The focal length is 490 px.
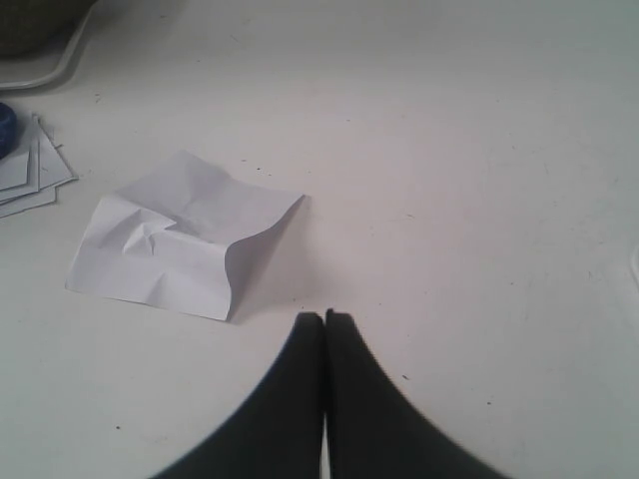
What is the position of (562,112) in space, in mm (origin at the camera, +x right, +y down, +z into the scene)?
(216, -93, 438)

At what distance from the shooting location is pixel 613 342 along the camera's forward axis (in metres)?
0.27

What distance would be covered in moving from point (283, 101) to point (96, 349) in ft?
0.90

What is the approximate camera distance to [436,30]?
559 mm

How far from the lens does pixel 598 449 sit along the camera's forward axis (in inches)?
8.88

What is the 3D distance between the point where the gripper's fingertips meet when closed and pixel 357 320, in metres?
0.16

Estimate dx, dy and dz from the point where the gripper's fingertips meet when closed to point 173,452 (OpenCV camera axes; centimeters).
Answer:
(-6.8, 7.6, 10.8)

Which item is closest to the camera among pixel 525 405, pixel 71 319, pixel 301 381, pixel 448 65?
pixel 301 381

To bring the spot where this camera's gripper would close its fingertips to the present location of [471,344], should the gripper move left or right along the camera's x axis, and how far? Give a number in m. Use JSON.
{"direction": "right", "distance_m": 0.081}

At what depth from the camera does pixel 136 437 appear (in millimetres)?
233

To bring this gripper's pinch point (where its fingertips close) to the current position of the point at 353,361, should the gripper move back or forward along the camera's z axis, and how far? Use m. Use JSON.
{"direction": "back", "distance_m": 0.028}

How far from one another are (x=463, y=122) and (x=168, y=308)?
0.29 meters

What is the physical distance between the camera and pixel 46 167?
380mm

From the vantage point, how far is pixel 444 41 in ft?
1.77

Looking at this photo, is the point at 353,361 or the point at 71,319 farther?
the point at 71,319

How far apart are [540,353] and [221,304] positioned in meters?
0.17

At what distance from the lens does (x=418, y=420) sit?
0.07 meters

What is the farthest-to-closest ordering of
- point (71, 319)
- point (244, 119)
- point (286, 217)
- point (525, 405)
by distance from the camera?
point (244, 119) > point (286, 217) > point (71, 319) > point (525, 405)

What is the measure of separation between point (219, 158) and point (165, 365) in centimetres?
18.1

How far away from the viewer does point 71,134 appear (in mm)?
415

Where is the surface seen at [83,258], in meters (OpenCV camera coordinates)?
(-0.145, 0.026, 0.306)

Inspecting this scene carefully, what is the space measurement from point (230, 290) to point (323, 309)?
0.06 meters

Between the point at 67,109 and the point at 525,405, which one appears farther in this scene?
the point at 67,109

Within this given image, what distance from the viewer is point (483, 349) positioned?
0.863ft

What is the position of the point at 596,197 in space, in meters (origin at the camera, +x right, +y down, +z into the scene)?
(0.199, -0.015, 0.354)

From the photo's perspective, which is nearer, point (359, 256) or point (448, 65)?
point (359, 256)

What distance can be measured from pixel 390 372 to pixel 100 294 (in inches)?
6.85
